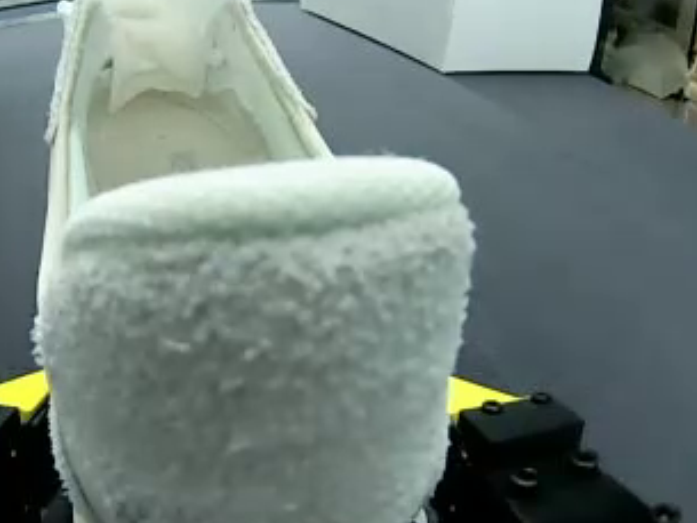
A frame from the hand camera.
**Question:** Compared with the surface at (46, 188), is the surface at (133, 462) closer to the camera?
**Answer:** Yes.

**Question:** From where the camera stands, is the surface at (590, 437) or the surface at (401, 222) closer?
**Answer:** The surface at (401, 222).

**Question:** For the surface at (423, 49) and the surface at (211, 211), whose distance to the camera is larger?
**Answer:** The surface at (423, 49).

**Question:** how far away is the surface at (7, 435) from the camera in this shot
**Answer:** Around 65 mm.

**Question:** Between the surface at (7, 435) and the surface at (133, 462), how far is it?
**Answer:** Around 34 mm.

